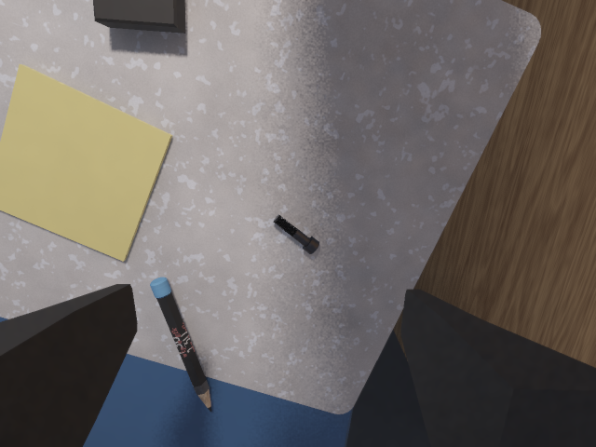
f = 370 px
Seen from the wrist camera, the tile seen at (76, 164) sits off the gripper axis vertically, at 1.4 inches up.
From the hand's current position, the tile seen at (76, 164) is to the left.
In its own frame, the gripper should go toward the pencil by 2.5 inches left and 2.8 inches down.
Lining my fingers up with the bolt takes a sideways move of 0.4 inches right.
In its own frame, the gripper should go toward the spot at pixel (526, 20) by 4.9 inches right and 4.2 inches up.
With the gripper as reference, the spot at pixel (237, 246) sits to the left.
